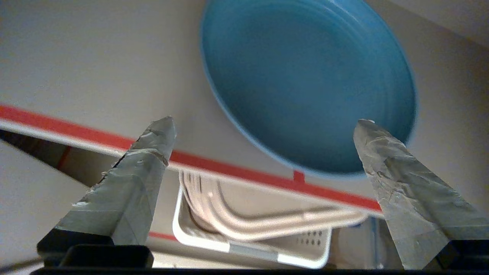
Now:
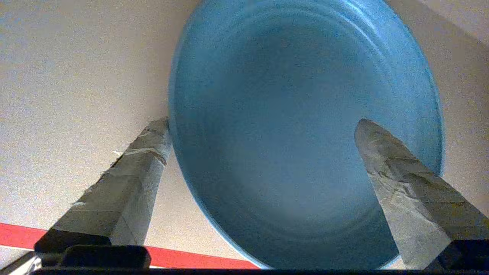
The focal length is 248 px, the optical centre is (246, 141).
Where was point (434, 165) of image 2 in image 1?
[414, 106]
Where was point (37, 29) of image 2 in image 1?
[121, 11]
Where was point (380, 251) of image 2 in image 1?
hidden
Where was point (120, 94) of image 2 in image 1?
[173, 51]
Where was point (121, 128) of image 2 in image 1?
[173, 72]
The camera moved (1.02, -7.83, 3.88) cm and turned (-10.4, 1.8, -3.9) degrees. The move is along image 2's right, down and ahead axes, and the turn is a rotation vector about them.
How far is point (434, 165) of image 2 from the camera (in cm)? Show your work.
Same point in image 1: (414, 106)
Lens distortion: small
Corrected for the turn = (414, 106) rotated by (10.4, -1.8, 3.9) degrees = (413, 71)
Parallax in y = 71 − 165 = -94 px
Pixels from centre = 71 − 141 = -70 px
Depth = (focal length × move down − pixels from centre × move ahead) / parallax = (248 × (-7.83) − (-70) × 3.88) / (-94) = (-1941.84 − (-271.6)) / (-94) = -1670.24 / (-94) = 17.8 cm
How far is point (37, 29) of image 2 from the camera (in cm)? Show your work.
Same point in image 1: (121, 11)
Lens distortion: small
Corrected for the turn = (121, 11) rotated by (10.4, -1.8, 3.9) degrees = (106, -67)
Parallax in y = -67 − 29 = -96 px
Pixels from centre = -67 − 141 = -208 px
Depth = (focal length × move down − pixels from centre × move ahead) / parallax = (248 × (-7.83) − (-208) × 3.88) / (-96) = (-1941.84 − (-807.04)) / (-96) = -1134.8 / (-96) = 11.8 cm
